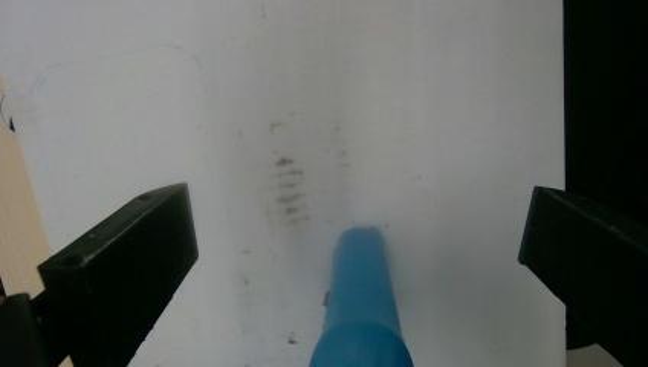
Query: How big is the depth gap between pixel <372, 69> and the blue bottle at <362, 305>?
(A) 0.106 meters (B) 0.057 meters (C) 0.031 meters (D) 0.017 meters
Result: A
Query: Tell me the distance from the viewpoint to pixel <372, 103>.
(A) 0.284 meters (B) 0.426 meters (C) 0.638 meters
Result: A
Query: Judging from the image, how far is the blue bottle at <362, 305> from pixel <372, 69>?
(A) 0.193 meters (B) 0.130 meters (C) 0.427 meters (D) 0.287 meters
Result: A
Query: What is the distance between the camera and pixel <115, 69>?
(A) 0.478 meters (B) 0.194 meters (C) 0.304 meters
Result: C
Query: Pixel <115, 69> is how far from pixel <372, 103>?
(A) 0.390 meters (B) 0.639 meters (C) 0.238 meters (D) 0.145 meters
Result: C
Query: How far into the scene is pixel <338, 84>, counting from the camera?
(A) 0.989 meters (B) 0.153 meters (C) 0.285 meters (D) 0.531 meters
Result: C
Query: camera to pixel <162, 46> distance pls
(A) 0.299 meters (B) 0.609 meters
Result: A
